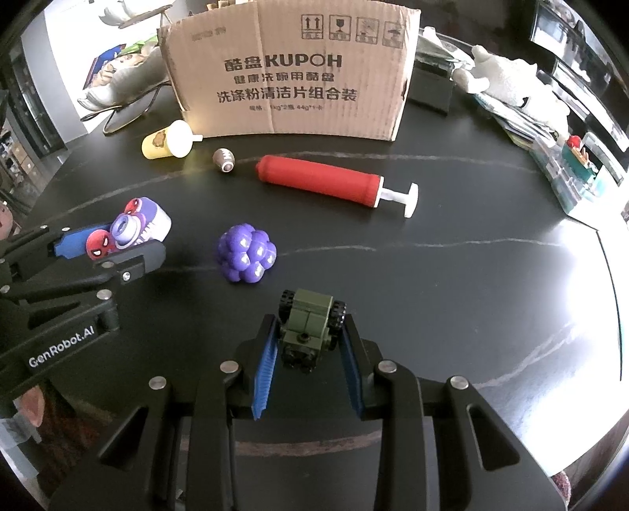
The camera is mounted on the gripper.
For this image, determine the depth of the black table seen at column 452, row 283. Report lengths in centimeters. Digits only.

15.2

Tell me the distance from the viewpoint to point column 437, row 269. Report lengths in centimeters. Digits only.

15.8

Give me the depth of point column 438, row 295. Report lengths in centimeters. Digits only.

14.9

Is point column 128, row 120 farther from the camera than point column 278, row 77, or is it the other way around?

point column 128, row 120

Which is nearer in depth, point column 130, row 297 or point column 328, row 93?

point column 130, row 297

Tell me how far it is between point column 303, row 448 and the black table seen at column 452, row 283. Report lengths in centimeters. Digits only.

14.8

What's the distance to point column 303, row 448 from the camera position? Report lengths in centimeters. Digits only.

10.6

